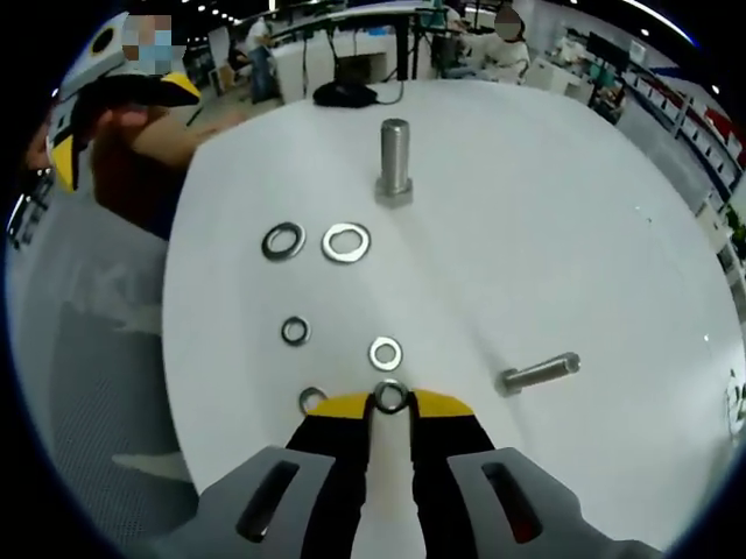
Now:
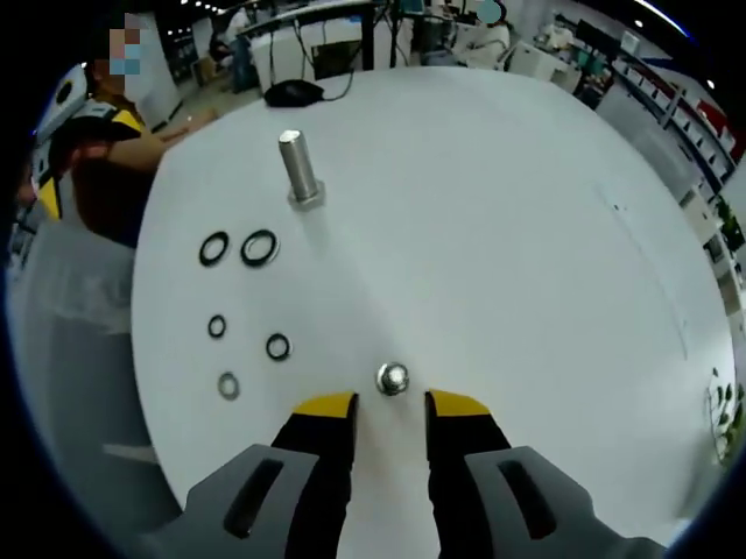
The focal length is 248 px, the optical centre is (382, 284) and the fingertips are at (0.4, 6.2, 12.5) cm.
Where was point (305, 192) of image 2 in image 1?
[396, 188]
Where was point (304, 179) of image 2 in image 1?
[398, 174]
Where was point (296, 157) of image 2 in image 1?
[397, 148]
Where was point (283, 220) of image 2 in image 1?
[369, 215]
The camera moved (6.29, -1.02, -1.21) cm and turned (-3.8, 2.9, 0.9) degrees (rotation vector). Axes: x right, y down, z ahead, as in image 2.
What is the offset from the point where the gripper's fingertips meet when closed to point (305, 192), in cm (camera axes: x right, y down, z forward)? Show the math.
Same point in image 1: (396, 188)
Lens distortion: too large to triangulate
Estimated depth ≈ 18.4 cm
Right of the camera ≈ -6.2 cm
Down from the camera ≈ -7.4 cm
From the fingertips = (right, down, depth) - fingertips = (-6.2, -7.4, 18.4) - (0.4, 6.2, 12.5) = (-6.6, -13.6, 5.9) cm
Between the fingers? no
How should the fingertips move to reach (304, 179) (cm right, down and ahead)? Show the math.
Same point in image 1: (398, 174)
Lens distortion: too large to triangulate
Estimated depth ≈ 17.4 cm
Right of the camera ≈ -6.0 cm
Down from the camera ≈ -8.1 cm
From the fingertips = (right, down, depth) - fingertips = (-6.0, -8.1, 17.4) - (0.4, 6.2, 12.5) = (-6.4, -14.3, 4.9) cm
Between the fingers? no
